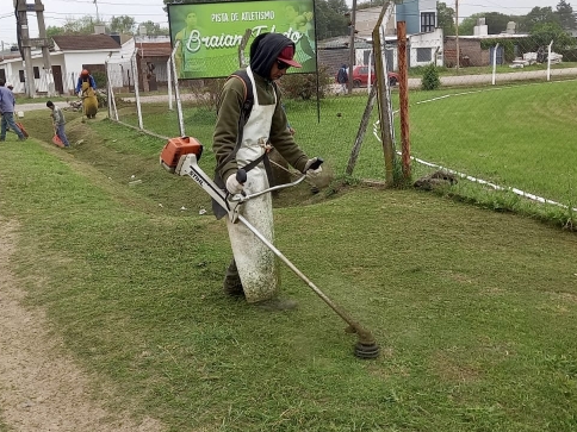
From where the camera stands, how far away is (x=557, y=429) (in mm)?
2950

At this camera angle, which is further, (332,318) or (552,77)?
(552,77)

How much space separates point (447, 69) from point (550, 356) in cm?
3231

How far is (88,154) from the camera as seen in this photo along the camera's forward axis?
15.0 m

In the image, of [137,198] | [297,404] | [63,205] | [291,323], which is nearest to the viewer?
[297,404]

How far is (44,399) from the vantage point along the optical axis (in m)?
3.31

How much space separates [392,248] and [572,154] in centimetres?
457

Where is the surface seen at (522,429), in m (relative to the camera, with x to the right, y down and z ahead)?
(1.04, 0.95, 2.92)

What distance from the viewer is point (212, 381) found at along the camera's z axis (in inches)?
133

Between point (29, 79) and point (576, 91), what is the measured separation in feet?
96.0

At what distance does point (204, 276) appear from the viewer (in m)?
4.95

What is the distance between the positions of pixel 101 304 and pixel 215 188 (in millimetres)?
1269

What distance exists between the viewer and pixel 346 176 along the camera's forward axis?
803 cm

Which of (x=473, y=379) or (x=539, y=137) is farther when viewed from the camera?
(x=539, y=137)

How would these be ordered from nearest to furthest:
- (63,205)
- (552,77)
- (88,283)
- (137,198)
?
(88,283) < (63,205) < (137,198) < (552,77)

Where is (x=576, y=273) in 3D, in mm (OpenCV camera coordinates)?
(2099, 416, 4757)

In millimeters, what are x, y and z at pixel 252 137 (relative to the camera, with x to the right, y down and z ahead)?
(-227, -490, 3996)

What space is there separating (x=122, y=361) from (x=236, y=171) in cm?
125

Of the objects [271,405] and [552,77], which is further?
[552,77]

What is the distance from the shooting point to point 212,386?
10.9 feet

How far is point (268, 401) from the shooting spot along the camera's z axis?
317cm

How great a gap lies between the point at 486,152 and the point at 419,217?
11.7ft

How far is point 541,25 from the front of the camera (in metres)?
58.6
